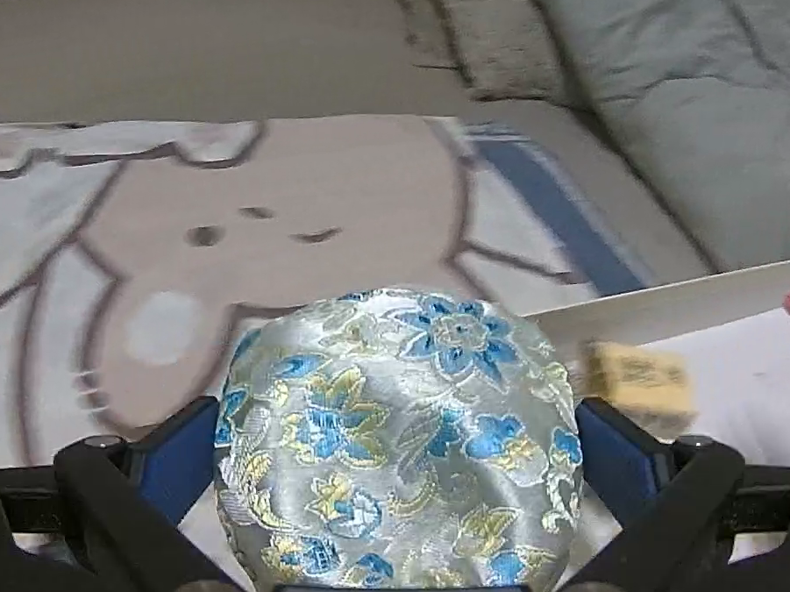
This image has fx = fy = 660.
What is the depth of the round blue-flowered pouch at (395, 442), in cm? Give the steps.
Physical span ≈ 7.3 cm
Edge pixels: (216, 440), (579, 446)
Apparent span = √((579 - 216)² + (446 - 440)²) = 363 px
Depth = focal length × physical span / apparent span = 660 × 7.3 / 363 = 13.3 cm
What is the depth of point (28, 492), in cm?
8.6
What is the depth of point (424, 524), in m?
0.11
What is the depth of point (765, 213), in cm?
51.6
